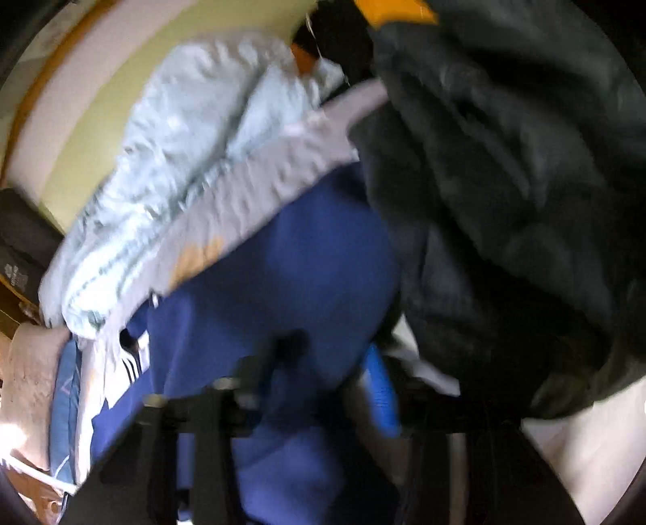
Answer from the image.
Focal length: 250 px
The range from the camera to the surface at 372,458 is 98 mm.
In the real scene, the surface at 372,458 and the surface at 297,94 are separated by 530 mm, point to point.
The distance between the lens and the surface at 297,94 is 387 mm.
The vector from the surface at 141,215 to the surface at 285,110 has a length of 389 mm.
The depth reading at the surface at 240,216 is 319 mm.
